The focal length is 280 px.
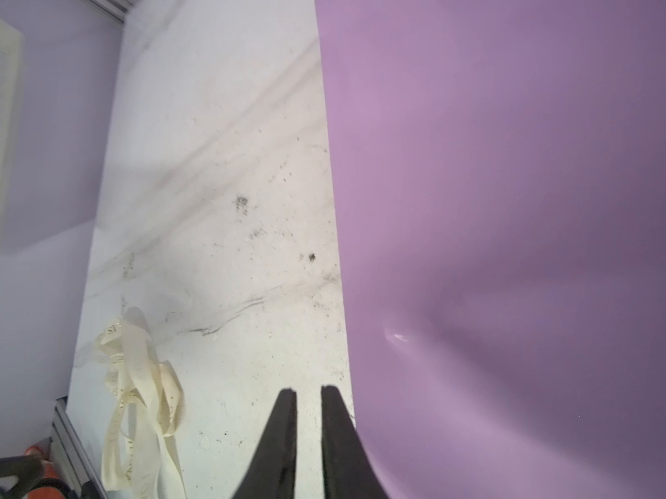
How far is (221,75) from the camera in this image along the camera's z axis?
298mm

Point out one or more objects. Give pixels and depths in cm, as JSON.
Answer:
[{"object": "dented paper", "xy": [516, 216], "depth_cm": 15.2}]

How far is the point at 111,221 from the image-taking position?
1.409 ft

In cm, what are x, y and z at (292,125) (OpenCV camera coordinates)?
(-3.6, -10.0, 23.6)

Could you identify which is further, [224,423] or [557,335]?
[224,423]

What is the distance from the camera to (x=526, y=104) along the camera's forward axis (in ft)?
0.499

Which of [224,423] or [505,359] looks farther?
[224,423]

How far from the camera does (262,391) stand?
0.758ft

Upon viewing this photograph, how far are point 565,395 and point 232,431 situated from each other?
0.780 ft

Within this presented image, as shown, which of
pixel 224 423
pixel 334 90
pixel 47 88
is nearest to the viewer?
pixel 334 90

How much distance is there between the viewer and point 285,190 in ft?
0.771

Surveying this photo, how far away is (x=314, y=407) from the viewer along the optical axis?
0.674 ft

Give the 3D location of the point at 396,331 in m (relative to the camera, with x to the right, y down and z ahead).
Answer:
(0.038, 0.047, 0.179)

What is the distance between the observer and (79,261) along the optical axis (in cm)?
49.9

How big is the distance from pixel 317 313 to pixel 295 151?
125 millimetres

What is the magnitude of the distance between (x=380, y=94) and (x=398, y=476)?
0.225 meters

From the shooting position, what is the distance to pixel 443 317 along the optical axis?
166 millimetres

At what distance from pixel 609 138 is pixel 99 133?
69.2 cm
